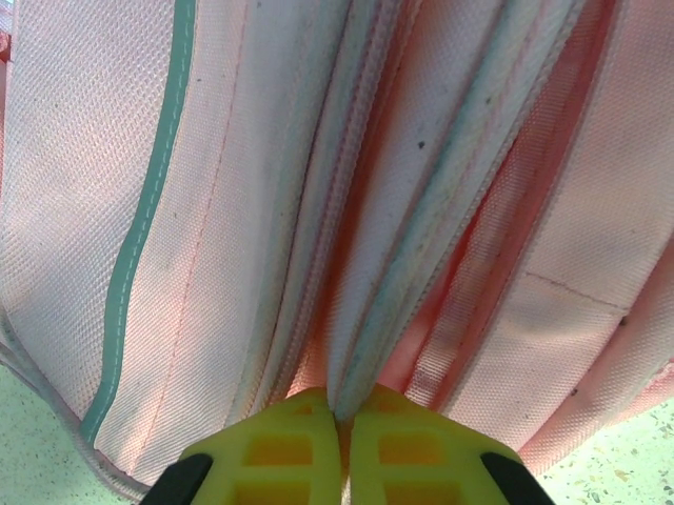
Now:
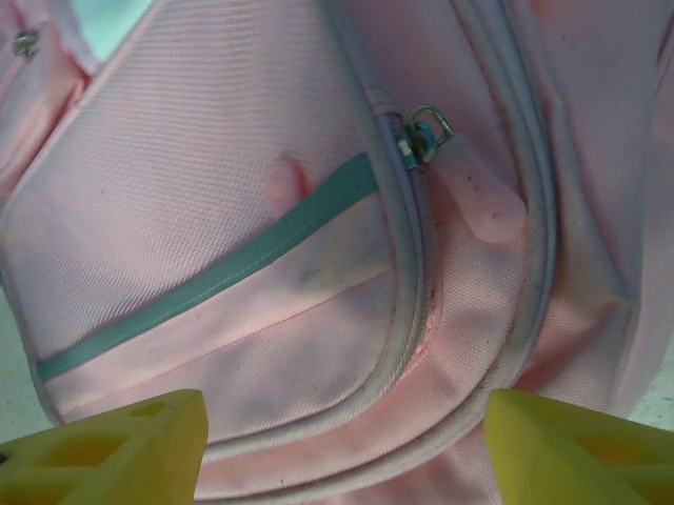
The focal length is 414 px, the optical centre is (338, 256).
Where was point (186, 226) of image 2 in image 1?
out of view
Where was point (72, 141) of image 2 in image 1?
out of view
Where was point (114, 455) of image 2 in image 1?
on the gripper
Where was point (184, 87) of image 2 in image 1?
out of view
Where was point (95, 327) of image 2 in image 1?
out of view
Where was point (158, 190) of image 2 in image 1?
out of view
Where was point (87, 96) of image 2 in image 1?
out of view
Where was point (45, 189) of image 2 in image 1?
out of view
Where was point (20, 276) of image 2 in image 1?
out of view
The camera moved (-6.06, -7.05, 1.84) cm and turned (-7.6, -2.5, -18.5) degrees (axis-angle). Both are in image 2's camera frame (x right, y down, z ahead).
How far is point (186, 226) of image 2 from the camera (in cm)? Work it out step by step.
Same point in image 1: out of view, so can't triangulate
Estimated depth ≈ 14.5 cm
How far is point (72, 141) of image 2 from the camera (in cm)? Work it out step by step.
Same point in image 1: out of view, so can't triangulate
Estimated depth ≈ 17.3 cm
